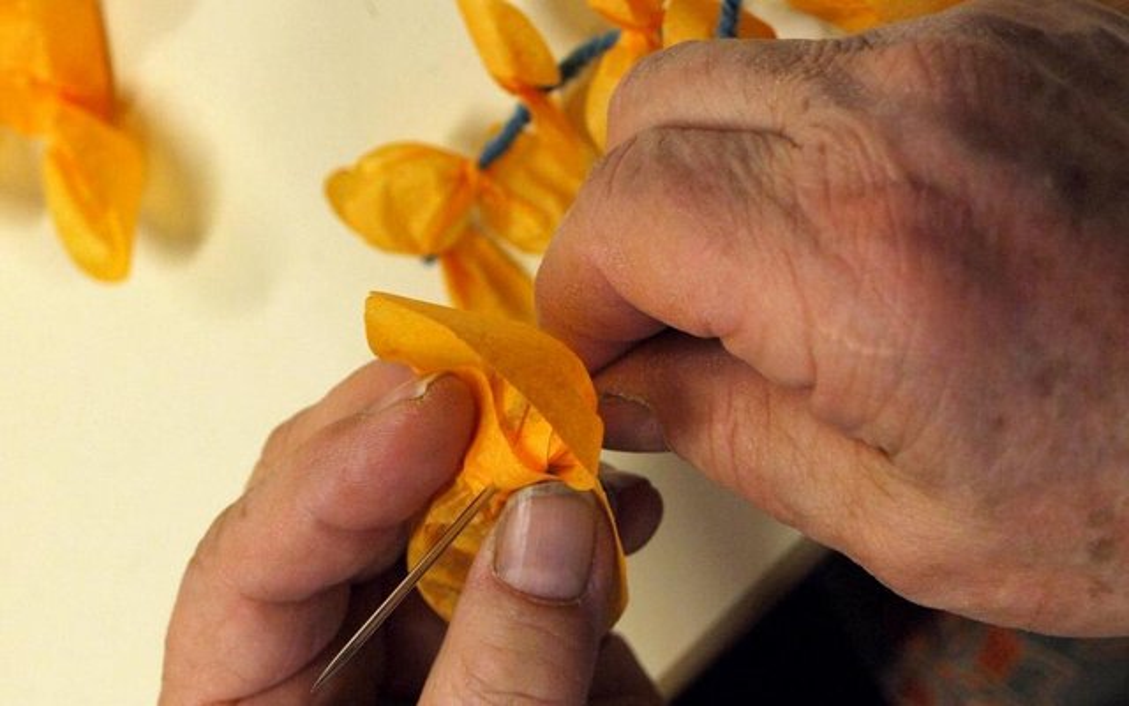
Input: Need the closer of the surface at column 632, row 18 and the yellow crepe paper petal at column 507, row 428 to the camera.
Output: The yellow crepe paper petal at column 507, row 428, it seems.
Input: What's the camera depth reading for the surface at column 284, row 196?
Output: It's about 247 mm away.
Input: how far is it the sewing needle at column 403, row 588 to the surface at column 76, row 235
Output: Just about 99 mm.
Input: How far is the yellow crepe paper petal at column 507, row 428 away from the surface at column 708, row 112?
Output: About 48 mm apart.
